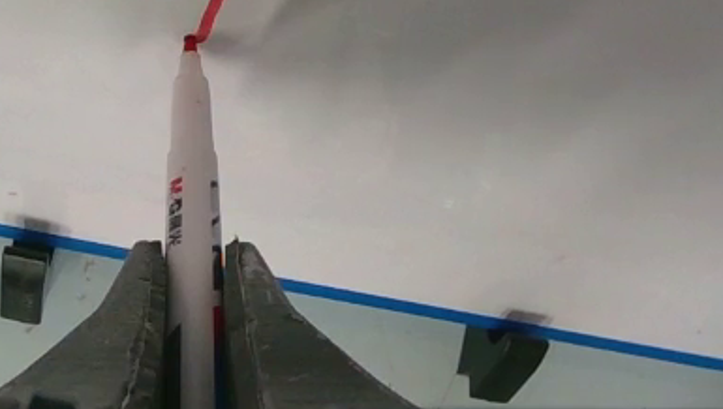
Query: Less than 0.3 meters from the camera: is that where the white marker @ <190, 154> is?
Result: Yes.
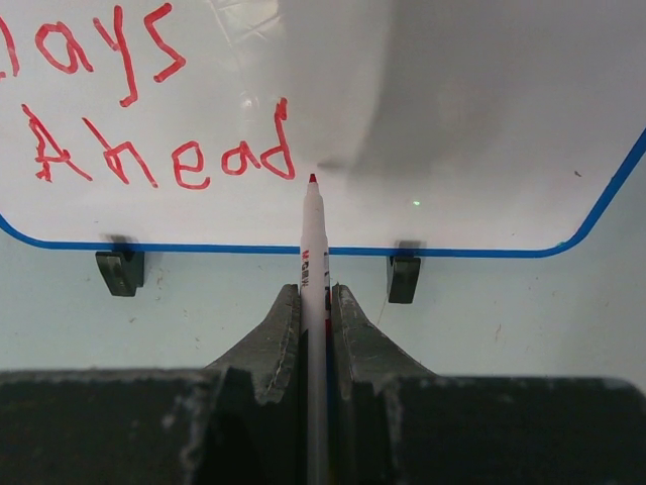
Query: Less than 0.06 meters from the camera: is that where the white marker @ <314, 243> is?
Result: No.
